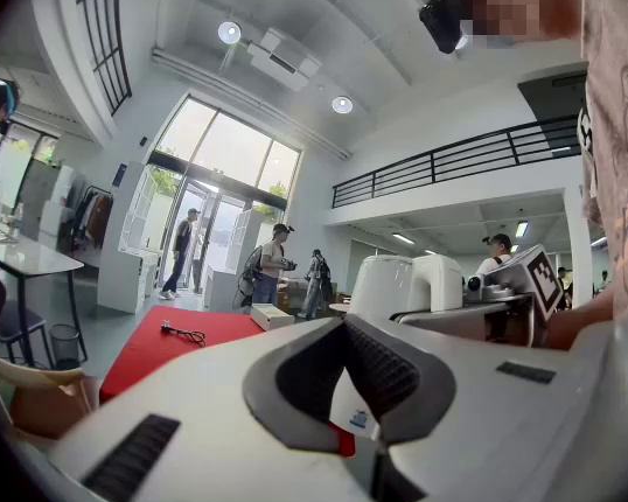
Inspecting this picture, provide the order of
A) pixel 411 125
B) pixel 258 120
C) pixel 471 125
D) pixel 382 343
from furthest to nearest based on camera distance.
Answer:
pixel 258 120
pixel 411 125
pixel 471 125
pixel 382 343

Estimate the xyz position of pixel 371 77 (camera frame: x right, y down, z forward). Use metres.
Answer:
(1.159, -3.751, 2.625)

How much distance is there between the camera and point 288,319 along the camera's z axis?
2.978ft

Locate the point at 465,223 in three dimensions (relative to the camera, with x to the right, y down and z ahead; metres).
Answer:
(2.835, -0.465, 2.591)

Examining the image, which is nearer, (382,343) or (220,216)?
(382,343)

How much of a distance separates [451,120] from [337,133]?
9.670ft

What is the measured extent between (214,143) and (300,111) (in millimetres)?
2164

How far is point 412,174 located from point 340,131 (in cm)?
271.4

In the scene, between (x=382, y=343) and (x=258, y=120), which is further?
(x=258, y=120)

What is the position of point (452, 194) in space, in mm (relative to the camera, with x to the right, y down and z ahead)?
(2086, -831, 2100)

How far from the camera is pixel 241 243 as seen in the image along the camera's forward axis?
265.8 centimetres

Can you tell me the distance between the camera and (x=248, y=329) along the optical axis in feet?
2.609

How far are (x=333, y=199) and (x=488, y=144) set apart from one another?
3674 mm

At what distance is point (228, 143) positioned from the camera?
329.0 cm

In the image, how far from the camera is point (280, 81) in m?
2.709

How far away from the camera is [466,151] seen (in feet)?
6.347

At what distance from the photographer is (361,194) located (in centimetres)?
381.3

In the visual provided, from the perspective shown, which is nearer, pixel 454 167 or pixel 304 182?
pixel 454 167

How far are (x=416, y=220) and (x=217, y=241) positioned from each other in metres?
4.213

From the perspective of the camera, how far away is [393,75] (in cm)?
242.2

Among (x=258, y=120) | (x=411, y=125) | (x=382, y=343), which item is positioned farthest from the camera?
(x=258, y=120)

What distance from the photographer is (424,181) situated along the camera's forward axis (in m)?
2.584

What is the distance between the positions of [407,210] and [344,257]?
8.062 ft
